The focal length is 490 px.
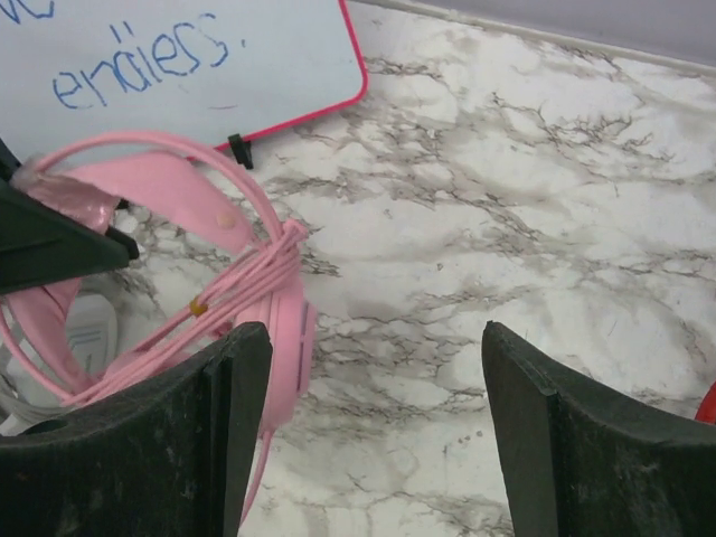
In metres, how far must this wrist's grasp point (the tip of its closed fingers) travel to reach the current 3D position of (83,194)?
0.224

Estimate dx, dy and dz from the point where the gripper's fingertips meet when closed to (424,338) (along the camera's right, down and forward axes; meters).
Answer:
(0.062, 0.050, 0.331)

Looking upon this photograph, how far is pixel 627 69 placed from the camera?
0.508 m

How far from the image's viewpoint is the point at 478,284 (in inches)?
19.00

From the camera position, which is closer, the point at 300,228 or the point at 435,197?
the point at 300,228

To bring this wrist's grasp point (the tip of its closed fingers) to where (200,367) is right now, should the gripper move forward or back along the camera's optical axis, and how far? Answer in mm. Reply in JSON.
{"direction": "back", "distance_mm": 43}

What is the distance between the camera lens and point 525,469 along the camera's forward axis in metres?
0.099

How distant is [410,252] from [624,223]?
219mm

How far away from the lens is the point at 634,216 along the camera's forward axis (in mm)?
470

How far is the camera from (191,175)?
28.3 centimetres

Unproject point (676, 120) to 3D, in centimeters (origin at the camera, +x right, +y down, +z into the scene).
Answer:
(33.5, -15.6, 48.5)

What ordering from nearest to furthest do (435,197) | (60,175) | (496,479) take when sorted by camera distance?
(60,175)
(496,479)
(435,197)

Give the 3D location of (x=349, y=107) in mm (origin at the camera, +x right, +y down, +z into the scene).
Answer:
(-9, -183, 556)

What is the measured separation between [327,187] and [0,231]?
1.036 ft

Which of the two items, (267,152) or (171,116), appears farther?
(267,152)

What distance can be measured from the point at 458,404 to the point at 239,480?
14.49 inches

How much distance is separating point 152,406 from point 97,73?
51.4cm

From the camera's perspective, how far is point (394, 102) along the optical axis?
548mm

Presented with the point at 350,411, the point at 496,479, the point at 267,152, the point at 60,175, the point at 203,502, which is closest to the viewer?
the point at 203,502

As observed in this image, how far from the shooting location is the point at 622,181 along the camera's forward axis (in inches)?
18.91

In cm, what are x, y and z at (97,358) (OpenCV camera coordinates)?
(-25.3, 8.8, 48.9)

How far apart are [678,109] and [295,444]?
526 mm

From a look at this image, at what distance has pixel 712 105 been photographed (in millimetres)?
482

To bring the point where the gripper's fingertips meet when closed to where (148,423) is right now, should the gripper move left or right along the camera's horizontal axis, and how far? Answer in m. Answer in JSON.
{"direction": "left", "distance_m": 0.038}

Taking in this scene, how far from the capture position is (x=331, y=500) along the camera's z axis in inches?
18.11

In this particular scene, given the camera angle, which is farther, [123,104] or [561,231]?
[123,104]

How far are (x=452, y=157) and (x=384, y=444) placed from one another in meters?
0.305
